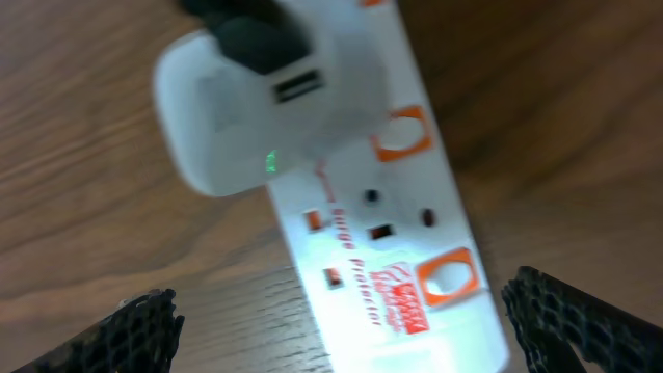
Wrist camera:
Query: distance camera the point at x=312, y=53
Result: Around 8.7 cm
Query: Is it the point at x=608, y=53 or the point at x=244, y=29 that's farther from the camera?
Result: The point at x=608, y=53
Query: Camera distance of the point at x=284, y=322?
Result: Around 16.1 cm
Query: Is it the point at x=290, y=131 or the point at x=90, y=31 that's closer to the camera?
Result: The point at x=290, y=131
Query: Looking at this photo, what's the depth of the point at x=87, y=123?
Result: Around 16.9 cm
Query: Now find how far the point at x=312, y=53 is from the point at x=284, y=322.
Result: Around 12.5 cm
